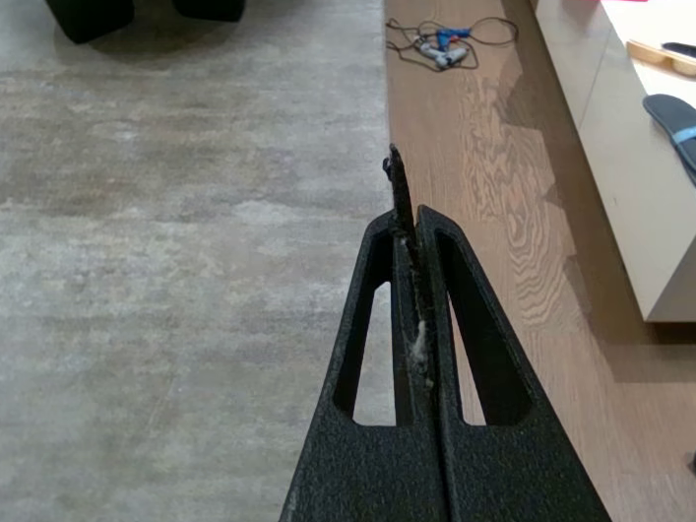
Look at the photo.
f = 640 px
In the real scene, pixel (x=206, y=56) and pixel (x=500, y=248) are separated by 1.10 m, point to point.
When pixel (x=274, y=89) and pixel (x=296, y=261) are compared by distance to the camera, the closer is pixel (x=296, y=261).
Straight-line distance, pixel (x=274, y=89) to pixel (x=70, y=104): 0.58 m.
